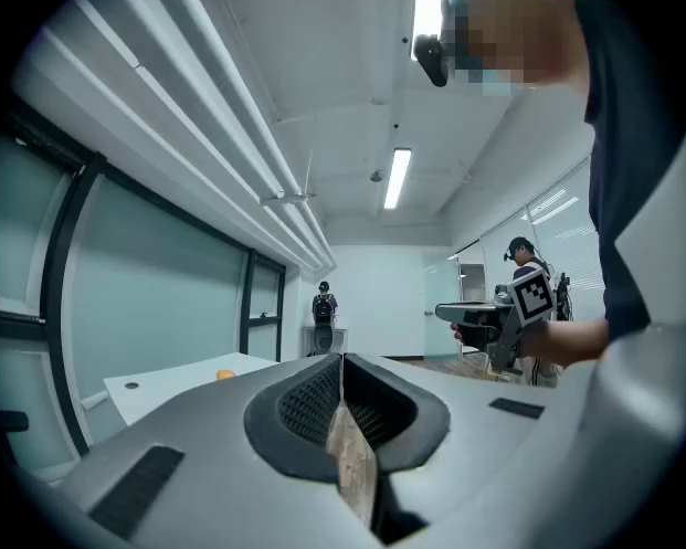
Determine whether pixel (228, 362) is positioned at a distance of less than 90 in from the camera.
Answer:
yes
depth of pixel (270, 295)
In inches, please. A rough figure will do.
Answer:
98 in
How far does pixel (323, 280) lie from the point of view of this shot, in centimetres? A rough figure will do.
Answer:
377 cm
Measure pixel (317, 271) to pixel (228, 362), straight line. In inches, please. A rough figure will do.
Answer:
118 in
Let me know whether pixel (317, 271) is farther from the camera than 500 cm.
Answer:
no
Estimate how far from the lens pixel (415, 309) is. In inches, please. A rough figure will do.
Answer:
134 in
